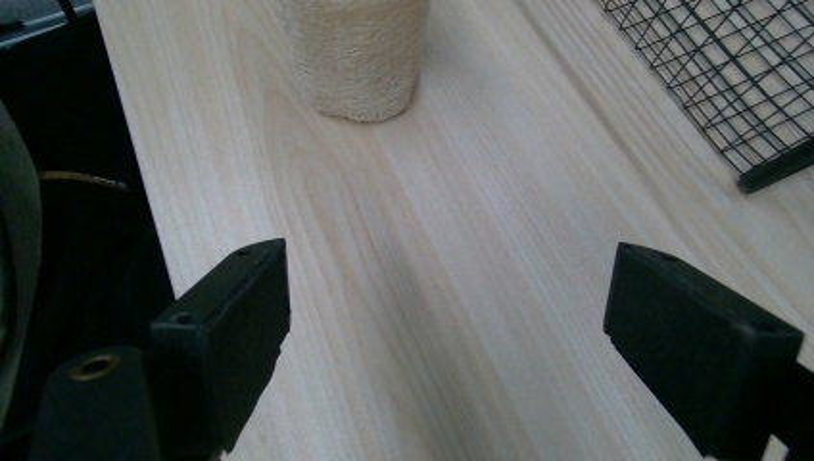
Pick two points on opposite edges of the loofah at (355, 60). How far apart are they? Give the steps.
Actual size ~ 5.4 cm
Endpoints: (292, 60), (419, 60)
Size in pixels = 419 - 292 = 127 px
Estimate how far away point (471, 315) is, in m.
0.17
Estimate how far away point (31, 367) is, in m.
0.24
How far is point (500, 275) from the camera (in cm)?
17.3
